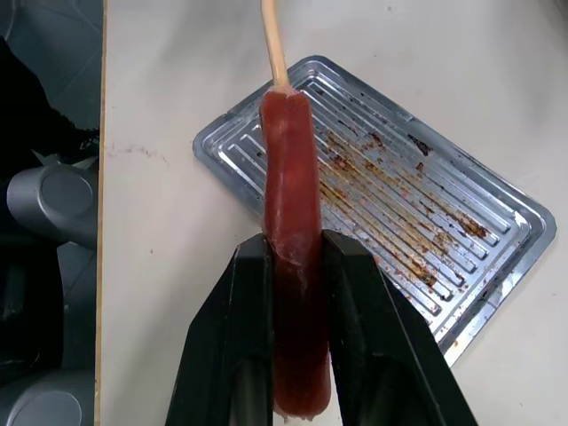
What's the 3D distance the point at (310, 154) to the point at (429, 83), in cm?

about 24.2 cm

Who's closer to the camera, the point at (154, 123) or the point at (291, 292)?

the point at (291, 292)

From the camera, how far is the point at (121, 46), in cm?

about 30.1 cm

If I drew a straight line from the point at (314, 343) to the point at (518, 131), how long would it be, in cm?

about 26.8 cm

